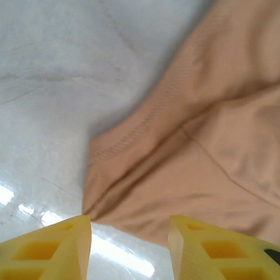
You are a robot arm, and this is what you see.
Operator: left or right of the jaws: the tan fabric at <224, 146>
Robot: right
